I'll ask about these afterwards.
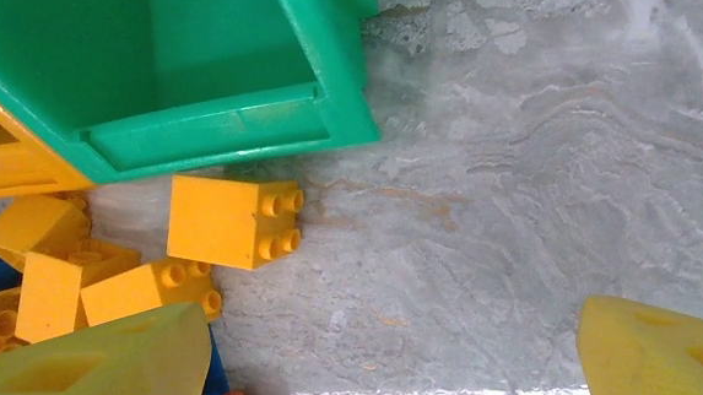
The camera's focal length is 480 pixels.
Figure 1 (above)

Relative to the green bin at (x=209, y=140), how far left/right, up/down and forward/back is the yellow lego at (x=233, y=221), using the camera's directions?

right 0.7 cm, down 3.0 cm, forward 0.5 cm

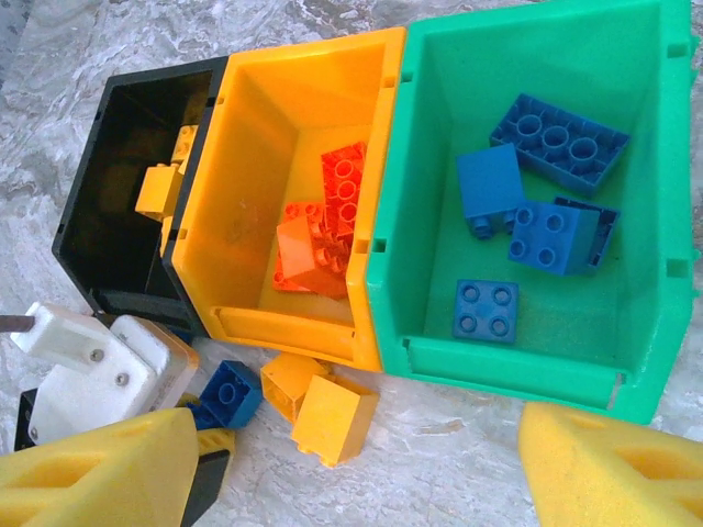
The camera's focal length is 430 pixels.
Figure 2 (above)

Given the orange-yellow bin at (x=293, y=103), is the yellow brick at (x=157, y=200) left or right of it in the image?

left

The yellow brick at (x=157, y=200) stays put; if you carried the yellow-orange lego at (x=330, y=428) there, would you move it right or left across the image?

left

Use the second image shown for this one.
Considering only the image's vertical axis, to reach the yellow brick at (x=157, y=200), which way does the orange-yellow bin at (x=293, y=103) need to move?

down

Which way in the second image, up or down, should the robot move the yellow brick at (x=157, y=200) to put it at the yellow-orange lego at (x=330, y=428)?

down

